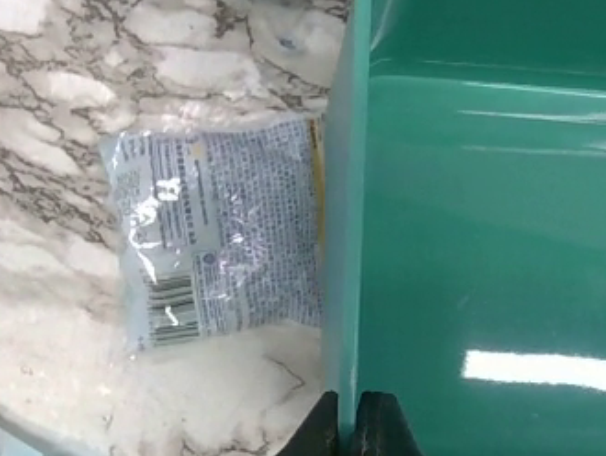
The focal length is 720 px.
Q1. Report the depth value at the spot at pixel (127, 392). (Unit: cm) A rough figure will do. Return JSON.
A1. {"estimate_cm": 25}

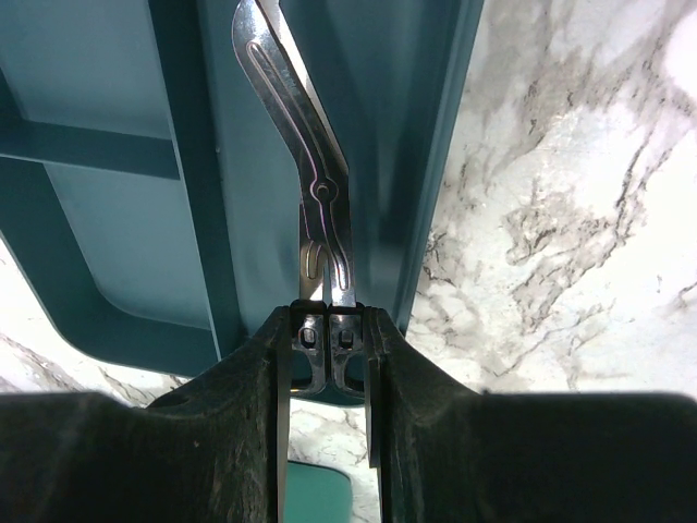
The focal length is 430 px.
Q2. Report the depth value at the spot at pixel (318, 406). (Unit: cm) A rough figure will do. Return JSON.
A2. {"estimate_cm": 25}

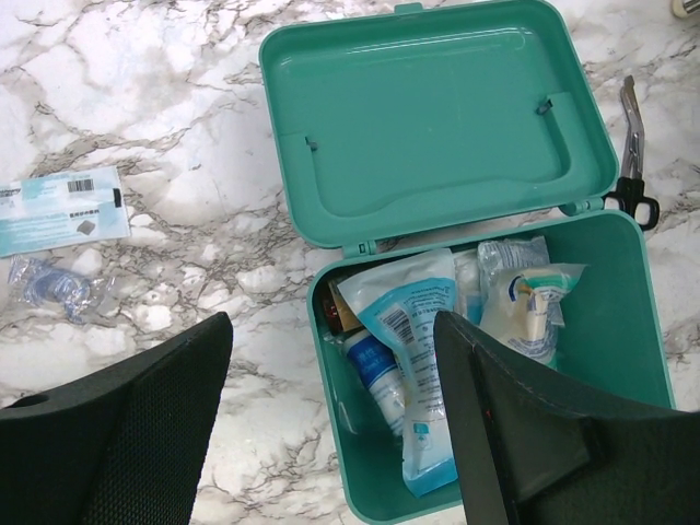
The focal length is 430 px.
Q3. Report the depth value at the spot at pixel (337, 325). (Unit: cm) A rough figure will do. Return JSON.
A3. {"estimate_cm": 33}

